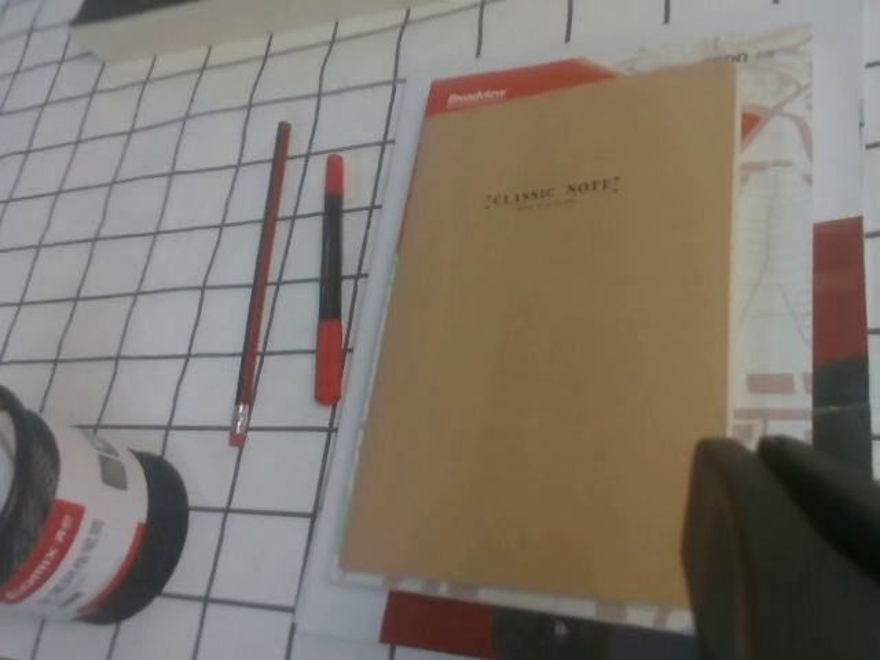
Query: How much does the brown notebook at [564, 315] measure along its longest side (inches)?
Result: approx. 8.3 inches
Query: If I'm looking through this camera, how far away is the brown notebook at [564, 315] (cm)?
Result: approx. 31.7 centimeters
